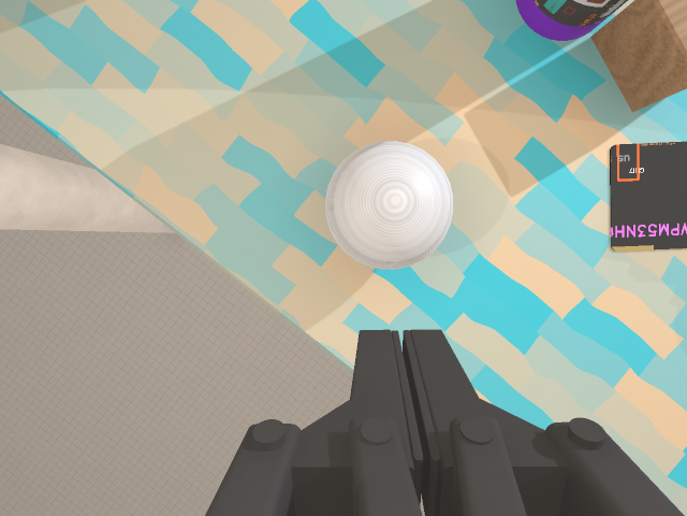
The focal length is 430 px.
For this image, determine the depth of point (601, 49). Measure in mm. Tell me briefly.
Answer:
Approximately 213 mm.
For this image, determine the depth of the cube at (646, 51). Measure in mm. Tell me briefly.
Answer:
Approximately 190 mm.
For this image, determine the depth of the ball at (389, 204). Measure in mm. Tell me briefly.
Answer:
Approximately 165 mm.
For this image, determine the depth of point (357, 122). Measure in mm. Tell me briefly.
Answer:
Approximately 220 mm.
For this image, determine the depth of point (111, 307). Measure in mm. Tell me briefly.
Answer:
Approximately 984 mm.
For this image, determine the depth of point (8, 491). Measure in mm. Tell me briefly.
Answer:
Approximately 1008 mm.
